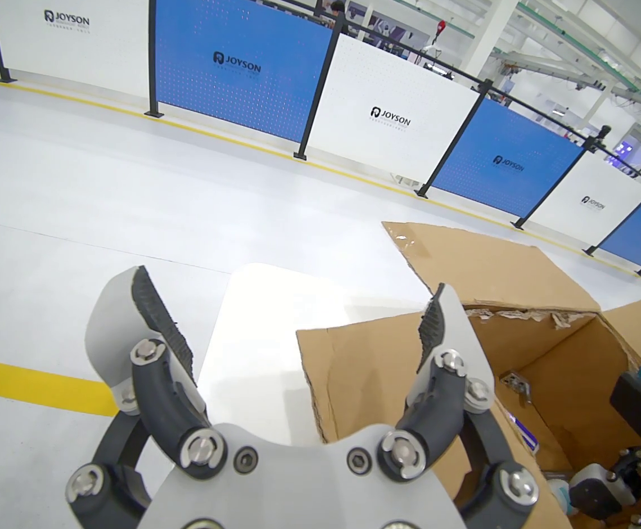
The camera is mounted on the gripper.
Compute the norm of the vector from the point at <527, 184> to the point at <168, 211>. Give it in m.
Best guess: 3.705 m.
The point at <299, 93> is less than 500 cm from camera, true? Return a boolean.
True
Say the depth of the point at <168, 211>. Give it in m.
Depth: 1.488 m.
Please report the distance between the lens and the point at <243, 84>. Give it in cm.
Close to 237.7 cm.
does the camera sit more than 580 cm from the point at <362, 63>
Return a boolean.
False
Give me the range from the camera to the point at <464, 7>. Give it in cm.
Depth: 513.1 cm.
